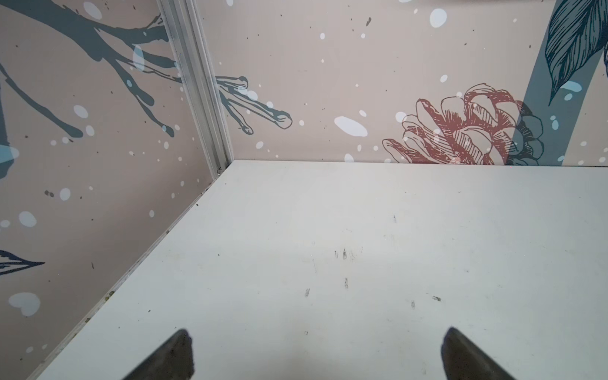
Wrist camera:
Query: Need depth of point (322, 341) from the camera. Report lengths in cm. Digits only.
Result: 20.5
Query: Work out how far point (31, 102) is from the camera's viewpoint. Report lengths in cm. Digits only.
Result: 25.7
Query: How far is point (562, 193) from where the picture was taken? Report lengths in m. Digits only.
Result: 0.328
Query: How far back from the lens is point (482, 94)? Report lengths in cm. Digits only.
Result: 40.3
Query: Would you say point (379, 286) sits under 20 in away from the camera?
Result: Yep.
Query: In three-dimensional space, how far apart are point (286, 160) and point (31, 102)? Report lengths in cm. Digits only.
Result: 35.6
